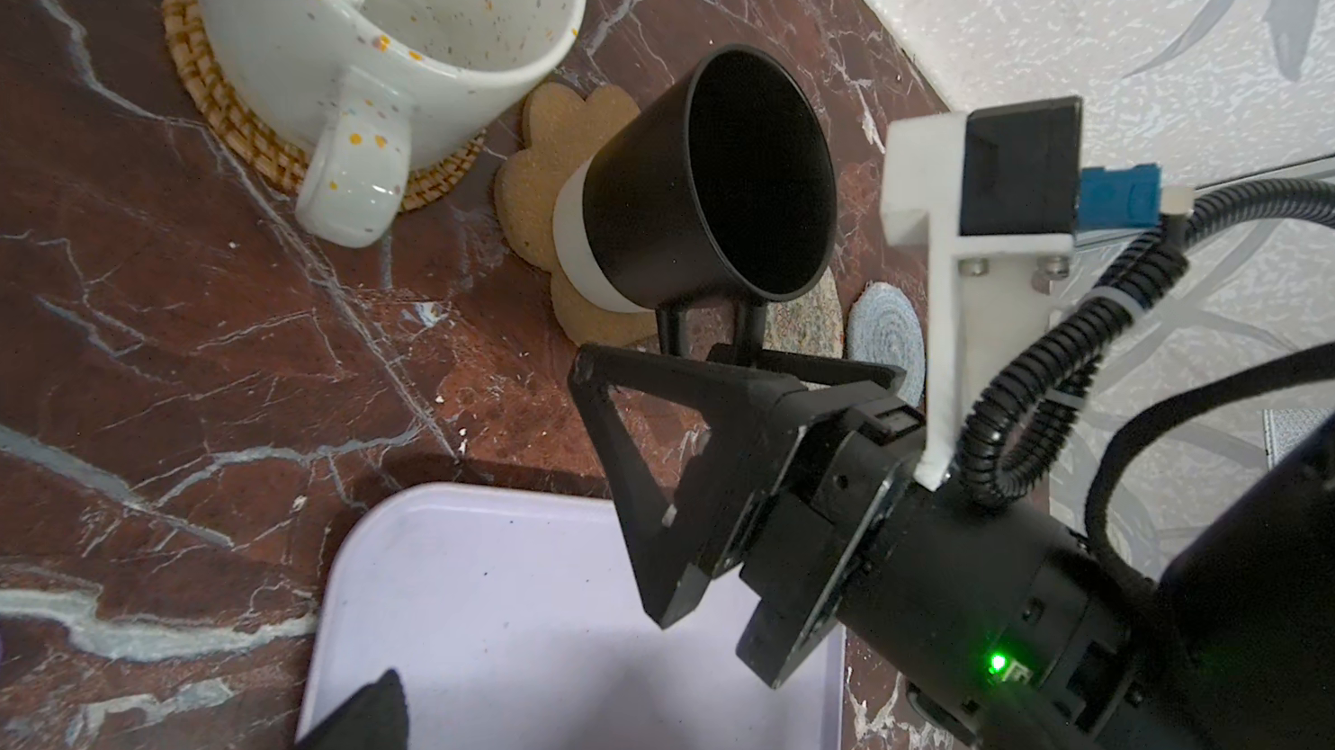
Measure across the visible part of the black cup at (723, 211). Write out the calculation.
Real size ≈ 10.5 cm
Endpoints: (625, 296), (820, 128)
Size in the image = √((820 − 625)² + (296 − 128)²) = 257 px
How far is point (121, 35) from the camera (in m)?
0.188
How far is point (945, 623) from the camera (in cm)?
15.0
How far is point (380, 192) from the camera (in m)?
0.149
